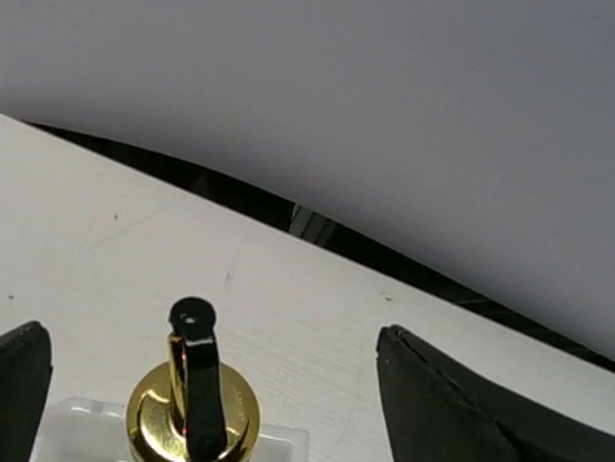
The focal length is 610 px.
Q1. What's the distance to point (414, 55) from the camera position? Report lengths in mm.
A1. About 415 millimeters.

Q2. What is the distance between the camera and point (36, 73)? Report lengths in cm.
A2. About 56.3 centimeters.

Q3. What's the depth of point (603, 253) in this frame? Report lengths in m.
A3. About 0.458 meters.

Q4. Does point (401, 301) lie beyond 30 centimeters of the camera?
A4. Yes.

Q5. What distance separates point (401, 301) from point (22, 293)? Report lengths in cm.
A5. About 30.8 centimeters.

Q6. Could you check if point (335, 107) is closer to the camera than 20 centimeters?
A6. No.

